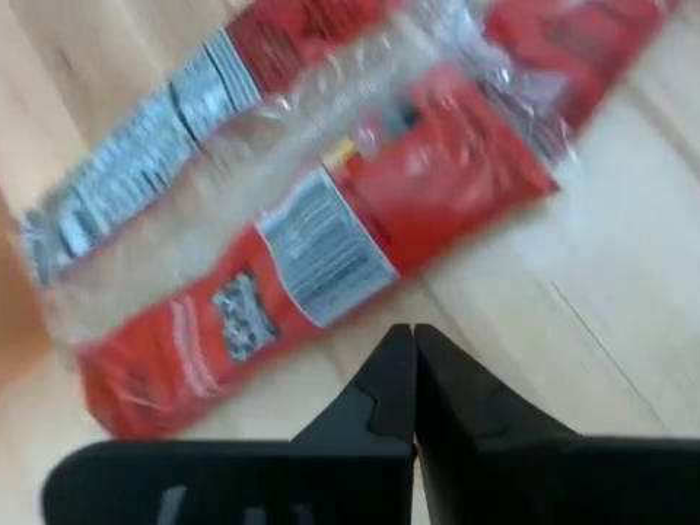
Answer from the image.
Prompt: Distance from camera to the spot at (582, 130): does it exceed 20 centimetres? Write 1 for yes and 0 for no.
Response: 0

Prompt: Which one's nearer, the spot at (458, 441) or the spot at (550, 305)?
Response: the spot at (458, 441)

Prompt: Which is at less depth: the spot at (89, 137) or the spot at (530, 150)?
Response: the spot at (530, 150)

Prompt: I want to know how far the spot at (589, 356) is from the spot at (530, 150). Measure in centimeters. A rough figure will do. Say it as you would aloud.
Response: six centimetres

